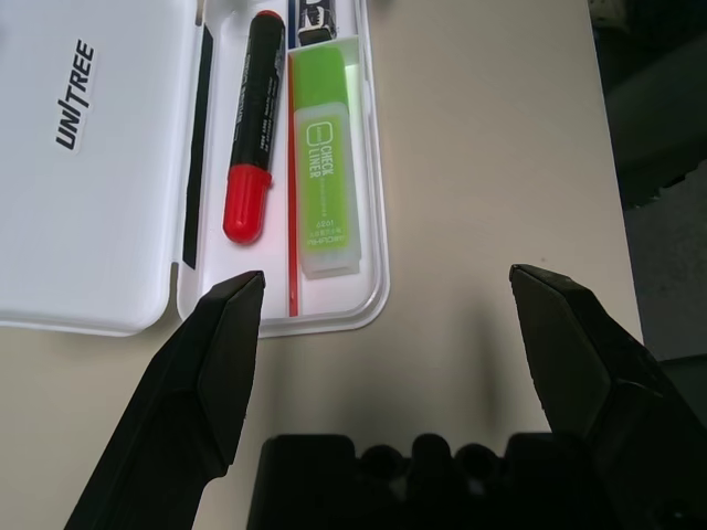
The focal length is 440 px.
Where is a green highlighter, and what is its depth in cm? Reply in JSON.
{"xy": [329, 236], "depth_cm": 17.6}
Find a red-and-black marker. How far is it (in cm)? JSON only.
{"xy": [249, 173], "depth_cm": 19.5}
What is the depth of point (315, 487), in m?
0.058
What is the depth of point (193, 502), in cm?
8.7
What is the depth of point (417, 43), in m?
0.217
